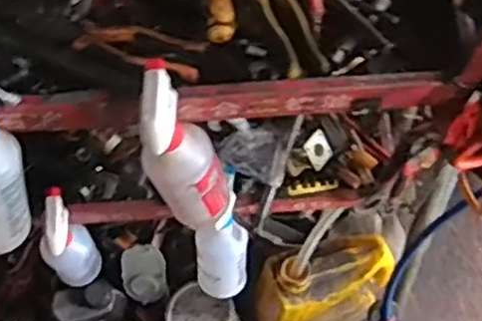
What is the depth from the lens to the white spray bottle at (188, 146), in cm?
73.8
